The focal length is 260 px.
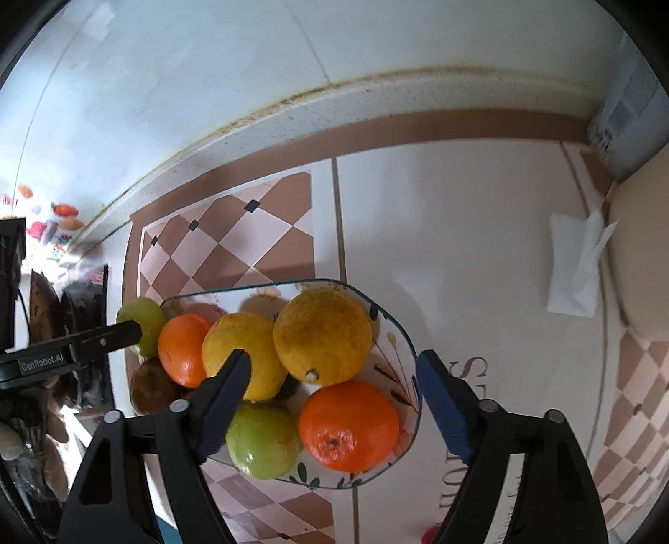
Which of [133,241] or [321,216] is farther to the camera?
[133,241]

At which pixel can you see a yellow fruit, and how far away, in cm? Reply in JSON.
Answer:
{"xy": [245, 331], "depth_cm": 15.1}

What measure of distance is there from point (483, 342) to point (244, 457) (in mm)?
185

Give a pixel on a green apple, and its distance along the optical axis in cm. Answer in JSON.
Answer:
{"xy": [261, 440], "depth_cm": 14.4}

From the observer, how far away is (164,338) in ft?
0.578

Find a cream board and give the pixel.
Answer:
(644, 259)

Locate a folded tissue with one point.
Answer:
(575, 268)

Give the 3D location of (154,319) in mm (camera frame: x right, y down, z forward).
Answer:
(-161, 32, 191)

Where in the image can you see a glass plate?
(408, 347)

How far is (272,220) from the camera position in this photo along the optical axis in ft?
0.729

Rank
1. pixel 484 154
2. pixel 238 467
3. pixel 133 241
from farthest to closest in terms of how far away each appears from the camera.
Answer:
pixel 133 241 > pixel 484 154 > pixel 238 467

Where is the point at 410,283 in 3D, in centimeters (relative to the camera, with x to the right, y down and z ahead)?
(5.6, 0.0, 18.0)

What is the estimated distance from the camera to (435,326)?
0.171 metres

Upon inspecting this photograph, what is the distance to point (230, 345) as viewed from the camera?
14.5cm

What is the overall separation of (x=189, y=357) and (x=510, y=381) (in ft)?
0.794

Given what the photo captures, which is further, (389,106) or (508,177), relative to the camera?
(389,106)

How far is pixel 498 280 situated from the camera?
0.524 ft

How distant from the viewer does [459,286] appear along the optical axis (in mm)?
169

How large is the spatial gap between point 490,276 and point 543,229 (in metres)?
0.065

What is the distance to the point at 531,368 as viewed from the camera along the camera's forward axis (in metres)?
0.143

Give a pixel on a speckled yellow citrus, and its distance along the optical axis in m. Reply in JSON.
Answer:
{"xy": [322, 337], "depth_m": 0.128}

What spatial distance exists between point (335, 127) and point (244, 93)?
91 mm

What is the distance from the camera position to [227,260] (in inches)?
9.18
